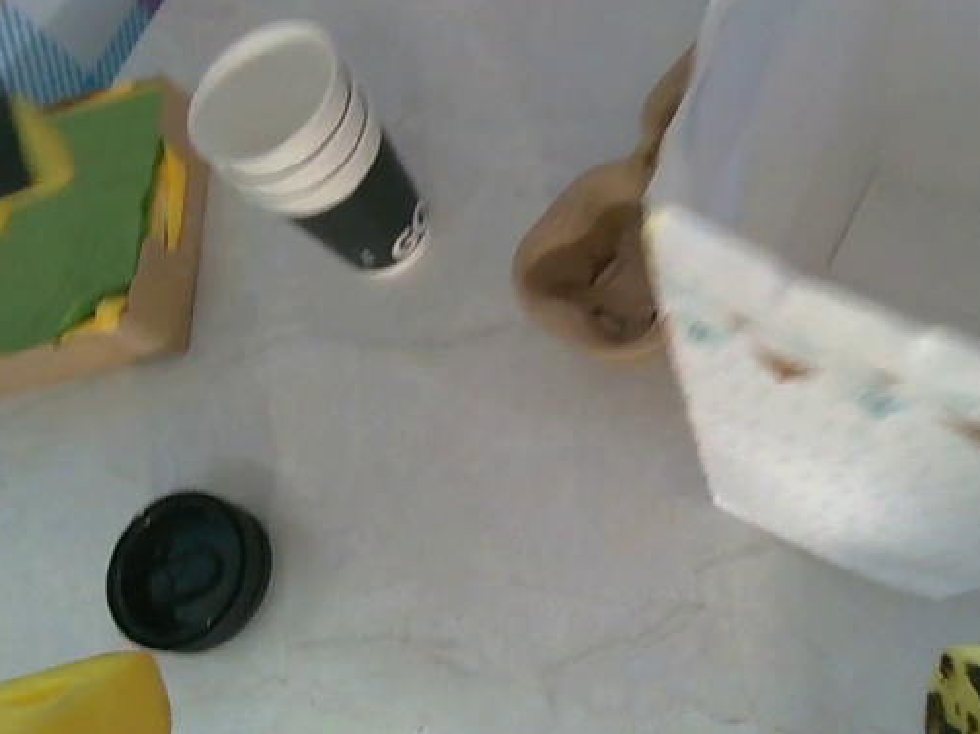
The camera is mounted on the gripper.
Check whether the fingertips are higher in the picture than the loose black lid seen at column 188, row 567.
no
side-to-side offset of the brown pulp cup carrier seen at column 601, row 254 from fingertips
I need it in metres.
right: 0.036 m
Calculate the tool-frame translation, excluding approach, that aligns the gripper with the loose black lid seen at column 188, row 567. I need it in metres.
left: 0.207 m, down: 0.215 m
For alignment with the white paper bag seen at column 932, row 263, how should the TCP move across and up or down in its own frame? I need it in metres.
right: 0.207 m, down: 0.039 m
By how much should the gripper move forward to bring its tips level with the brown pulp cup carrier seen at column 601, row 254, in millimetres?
364 mm
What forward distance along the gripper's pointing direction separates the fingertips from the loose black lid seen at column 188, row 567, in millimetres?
292 mm
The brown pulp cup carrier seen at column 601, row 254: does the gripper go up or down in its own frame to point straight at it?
down
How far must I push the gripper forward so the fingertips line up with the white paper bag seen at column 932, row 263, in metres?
0.324 m
